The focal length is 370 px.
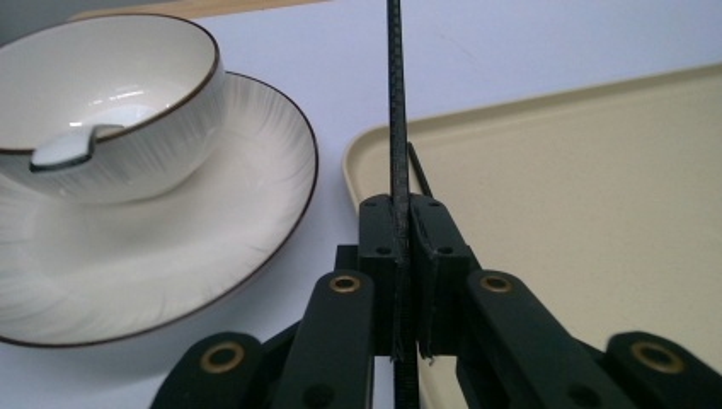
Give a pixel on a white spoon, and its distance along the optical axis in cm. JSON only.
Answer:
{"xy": [65, 147], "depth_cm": 12.0}

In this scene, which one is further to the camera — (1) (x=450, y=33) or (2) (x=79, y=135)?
(1) (x=450, y=33)

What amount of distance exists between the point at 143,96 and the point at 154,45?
0.03 m

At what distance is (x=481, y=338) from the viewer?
2.60 inches

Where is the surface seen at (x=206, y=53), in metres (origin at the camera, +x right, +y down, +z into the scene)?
(-0.081, -0.080, 0.195)

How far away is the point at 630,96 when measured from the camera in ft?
0.90

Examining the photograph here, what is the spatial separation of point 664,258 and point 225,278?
8.86 inches

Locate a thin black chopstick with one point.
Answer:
[394,103]

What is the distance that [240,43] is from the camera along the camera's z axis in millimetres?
321

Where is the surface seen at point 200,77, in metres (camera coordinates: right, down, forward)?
(-0.090, -0.071, 0.207)

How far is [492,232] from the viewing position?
0.20m

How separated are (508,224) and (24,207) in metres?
0.26

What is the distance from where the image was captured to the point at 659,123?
259mm

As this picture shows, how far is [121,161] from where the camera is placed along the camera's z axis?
0.496 feet

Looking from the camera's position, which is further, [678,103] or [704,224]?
[678,103]

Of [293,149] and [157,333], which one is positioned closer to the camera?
[157,333]

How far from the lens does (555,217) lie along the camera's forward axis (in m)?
0.21

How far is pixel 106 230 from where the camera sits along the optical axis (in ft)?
0.64

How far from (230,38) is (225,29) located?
18 millimetres
